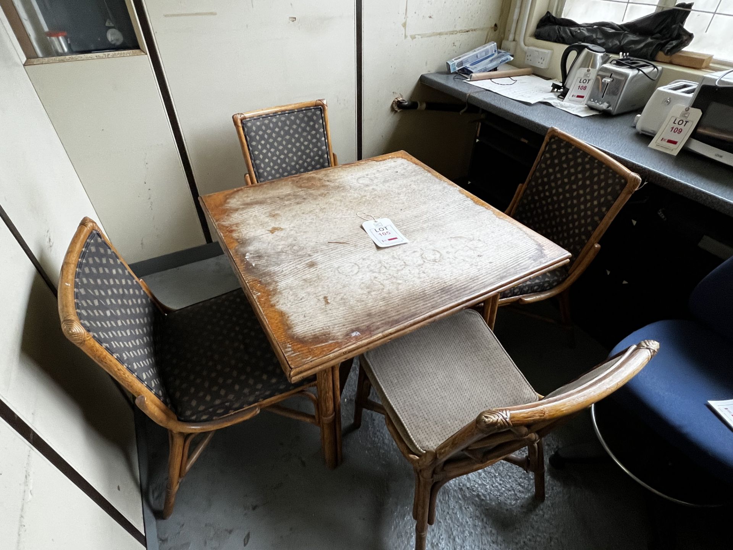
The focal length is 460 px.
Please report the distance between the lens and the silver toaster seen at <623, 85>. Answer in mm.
The depth of the silver toaster seen at <623, 85> is 1621 millimeters.
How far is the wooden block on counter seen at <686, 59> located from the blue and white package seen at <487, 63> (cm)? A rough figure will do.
In the real scene, the wooden block on counter seen at <686, 59> and the blue and white package seen at <487, 63> are separated by 77 centimeters, point to point.
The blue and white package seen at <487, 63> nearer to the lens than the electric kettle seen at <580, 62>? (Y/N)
N
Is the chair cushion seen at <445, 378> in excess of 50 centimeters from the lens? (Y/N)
Y
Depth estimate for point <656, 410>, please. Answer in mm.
The camera is separated from point <656, 410> by 1107 millimeters.
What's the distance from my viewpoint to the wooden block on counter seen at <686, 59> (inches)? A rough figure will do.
The wooden block on counter seen at <686, 59> appears at a camera distance of 65 inches.
